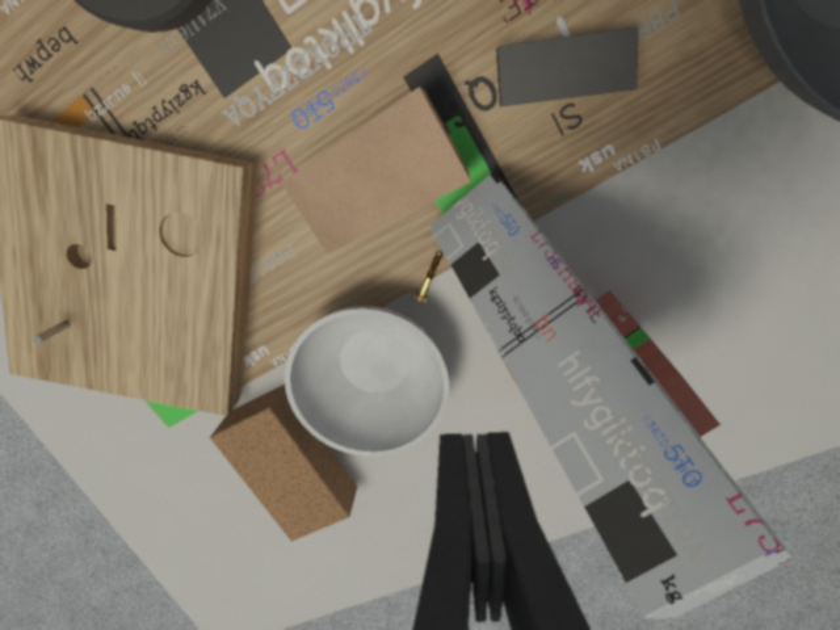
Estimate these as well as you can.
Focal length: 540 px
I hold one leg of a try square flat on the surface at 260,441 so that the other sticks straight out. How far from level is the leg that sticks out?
90 deg.
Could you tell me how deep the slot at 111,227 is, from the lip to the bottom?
0.7 cm.
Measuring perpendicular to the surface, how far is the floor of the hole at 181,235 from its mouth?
0.4 cm.
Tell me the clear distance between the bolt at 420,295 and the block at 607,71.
8.6 cm.
